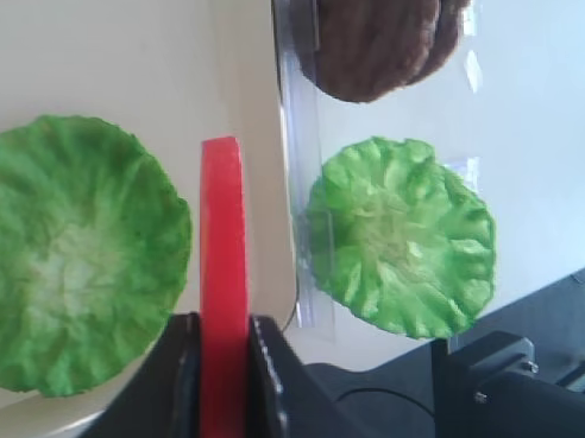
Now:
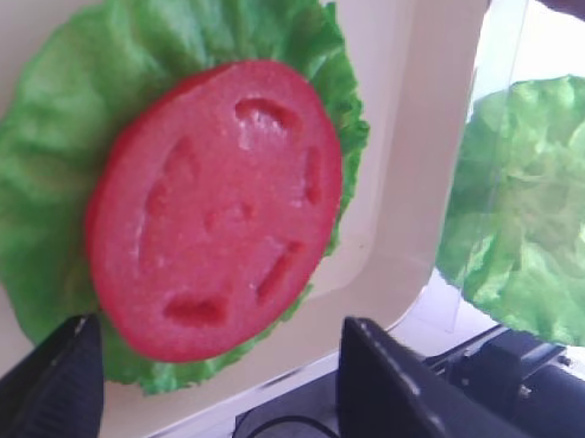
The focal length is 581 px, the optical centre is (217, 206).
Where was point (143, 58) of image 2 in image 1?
[3, 190]
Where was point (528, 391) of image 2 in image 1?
[484, 396]
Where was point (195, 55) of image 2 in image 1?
[40, 182]
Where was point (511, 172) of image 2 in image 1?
[357, 212]
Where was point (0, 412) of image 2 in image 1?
on the gripper
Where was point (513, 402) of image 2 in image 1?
[472, 410]
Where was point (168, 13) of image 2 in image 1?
[13, 163]
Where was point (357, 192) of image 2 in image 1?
hidden
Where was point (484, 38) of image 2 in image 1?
[284, 125]
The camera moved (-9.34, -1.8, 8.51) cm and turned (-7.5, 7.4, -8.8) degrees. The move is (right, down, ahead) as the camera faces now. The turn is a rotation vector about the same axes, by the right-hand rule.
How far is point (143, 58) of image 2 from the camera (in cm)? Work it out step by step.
In image 1: (3, 190)
Lens distortion: small
Corrected for the turn = (3, 190) rotated by (7.5, -7.4, 8.8) degrees = (-80, 69)
Shift in x = -80 - 143 = -223 px
Pixels from centre = -80 - 217 = -297 px
Depth = (focal length · move right - pixels from centre · move ahead) / shift = (581 · (-9.34) - (-297) · 8.51) / (-223) = (-5426.54 - (-2527.47)) / (-223) = -2899.07 / (-223) = 13.0 cm
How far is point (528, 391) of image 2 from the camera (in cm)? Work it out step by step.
In image 1: (484, 396)
Lens distortion: small
Corrected for the turn = (484, 396) rotated by (7.5, -7.4, 8.8) degrees = (367, 338)
Shift in x = 367 - 528 = -161 px
Pixels from centre = 367 - 217 = 150 px
Depth = (focal length · move right - pixels from centre · move ahead) / shift = (581 · (-9.34) - 150 · 8.51) / (-161) = (-5426.54 - 1276.5) / (-161) = -6703.04 / (-161) = 41.6 cm
